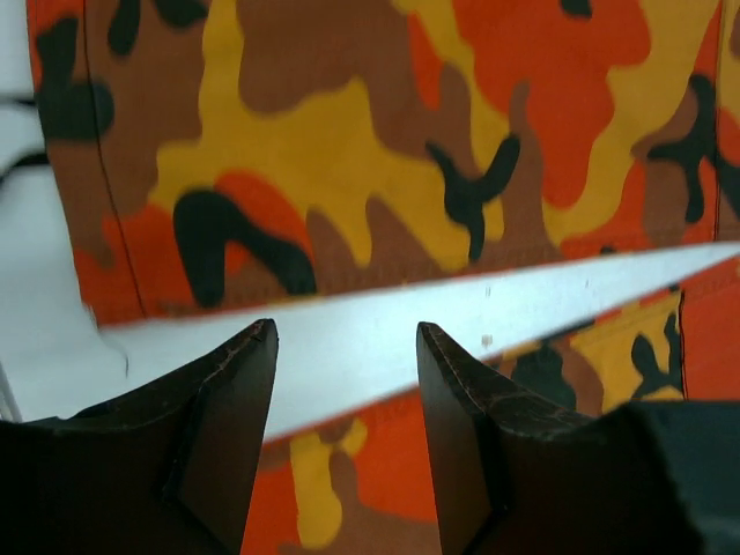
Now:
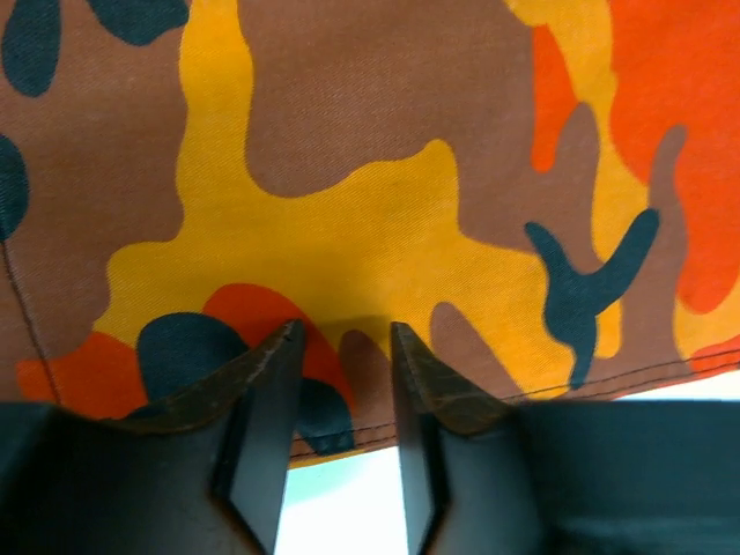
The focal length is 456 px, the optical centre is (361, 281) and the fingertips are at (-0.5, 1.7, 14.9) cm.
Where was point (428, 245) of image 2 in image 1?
[358, 151]
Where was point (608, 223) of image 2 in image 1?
[483, 145]
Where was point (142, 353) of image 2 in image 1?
[176, 216]
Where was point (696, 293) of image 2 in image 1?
[556, 196]
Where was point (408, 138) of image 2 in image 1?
[337, 80]
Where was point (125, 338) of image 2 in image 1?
[166, 205]
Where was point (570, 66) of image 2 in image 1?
[433, 39]
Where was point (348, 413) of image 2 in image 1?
[311, 266]
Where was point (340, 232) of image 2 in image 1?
[299, 139]
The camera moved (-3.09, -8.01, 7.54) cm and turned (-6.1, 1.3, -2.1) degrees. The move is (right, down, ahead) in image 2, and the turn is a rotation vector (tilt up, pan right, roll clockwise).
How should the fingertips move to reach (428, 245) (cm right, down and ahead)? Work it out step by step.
Same point in image 1: (358, 151)
Lens distortion: small
Without the rotation = (358, 151) rotated by (6.1, -1.3, 2.1) degrees = (353, 96)
Parallax in y = 96 − 245 = -149 px
Pixels from centre = 96 − 281 = -185 px
Depth = (focal length × move down − pixels from centre × move ahead) ÷ parallax = (456 × (-8.01) − (-185) × 7.54) ÷ (-149) = (-3652.56 − (-1394.9)) ÷ (-149) = -2257.66 ÷ (-149) = 15.2 cm
Right of the camera = (x − centre x) × depth ÷ focal length = (428 − 361) × 15.2 ÷ 456 = 2.2 cm
Down from the camera = (y − centre y) × depth ÷ focal length = (245 − 281) × 15.2 ÷ 456 = -1.2 cm
Offset = (right, down, depth) − fingertips = (2.2, -1.2, 15.2) − (-0.5, 1.7, 14.9) = (2.7, -2.9, 0.3) cm
Between the fingers? no
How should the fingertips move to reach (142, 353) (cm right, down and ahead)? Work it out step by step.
Same point in image 1: (176, 216)
Lens distortion: small
Without the rotation = (176, 216) rotated by (6.1, -1.3, 2.1) degrees = (163, 157)
Parallax in y = 157 − 353 = -196 px
Pixels from centre = 157 − 281 = -124 px
Depth = (focal length × move down − pixels from centre × move ahead) ÷ parallax = (456 × (-8.01) − (-124) × 7.54) ÷ (-196) = (-3652.56 − (-934.96)) ÷ (-196) = -2717.6 ÷ (-196) = 13.9 cm
Right of the camera = (x − centre x) × depth ÷ focal length = (142 − 361) × 13.9 ÷ 456 = -6.7 cm
Down from the camera = (y − centre y) × depth ÷ focal length = (353 − 281) × 13.9 ÷ 456 = 2.2 cm
Offset = (right, down, depth) − fingertips = (-6.7, 2.2, 13.9) − (-0.5, 1.7, 14.9) = (-6.2, 0.5, -1.0) cm
Between the fingers? no
